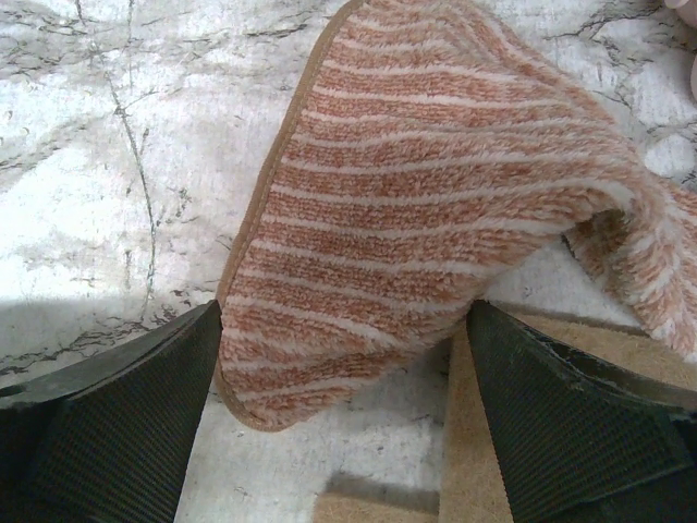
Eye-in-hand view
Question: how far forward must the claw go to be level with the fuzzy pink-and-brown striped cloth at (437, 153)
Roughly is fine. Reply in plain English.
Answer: In the pointing direction, the distance still to close between the jaws and the fuzzy pink-and-brown striped cloth at (437, 153) is 5 cm.

